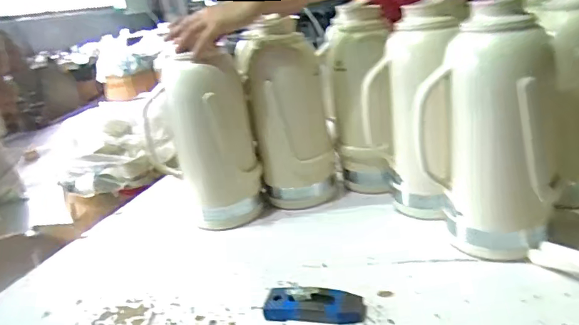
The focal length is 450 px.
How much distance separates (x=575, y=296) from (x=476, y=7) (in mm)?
411

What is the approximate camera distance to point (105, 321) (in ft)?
2.230

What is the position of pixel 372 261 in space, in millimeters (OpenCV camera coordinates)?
(136, 162, 739)

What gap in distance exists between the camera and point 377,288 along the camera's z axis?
2.180ft

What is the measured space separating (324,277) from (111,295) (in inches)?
13.74

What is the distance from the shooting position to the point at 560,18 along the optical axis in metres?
0.681

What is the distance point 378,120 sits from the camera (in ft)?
2.692

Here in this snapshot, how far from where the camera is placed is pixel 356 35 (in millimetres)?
879

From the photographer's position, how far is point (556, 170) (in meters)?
0.671

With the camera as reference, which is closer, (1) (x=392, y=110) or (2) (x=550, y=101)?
(2) (x=550, y=101)

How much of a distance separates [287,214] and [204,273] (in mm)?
226

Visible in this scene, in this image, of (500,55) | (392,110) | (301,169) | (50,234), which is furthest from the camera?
(50,234)

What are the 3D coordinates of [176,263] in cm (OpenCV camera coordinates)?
(-20.1, 18.0, 80.7)

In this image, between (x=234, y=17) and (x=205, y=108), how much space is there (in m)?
0.168

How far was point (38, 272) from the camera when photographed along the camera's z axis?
0.826 metres

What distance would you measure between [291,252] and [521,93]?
44.1cm

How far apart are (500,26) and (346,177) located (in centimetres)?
46.9

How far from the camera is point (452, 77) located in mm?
640

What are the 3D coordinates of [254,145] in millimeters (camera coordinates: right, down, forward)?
(-71, -34, 929)

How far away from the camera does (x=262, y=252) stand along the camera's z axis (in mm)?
806

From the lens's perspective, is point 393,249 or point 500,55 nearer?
point 500,55

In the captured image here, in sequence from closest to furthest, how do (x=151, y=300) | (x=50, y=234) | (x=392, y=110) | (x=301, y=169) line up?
(x=151, y=300), (x=392, y=110), (x=301, y=169), (x=50, y=234)

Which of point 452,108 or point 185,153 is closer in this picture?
point 452,108
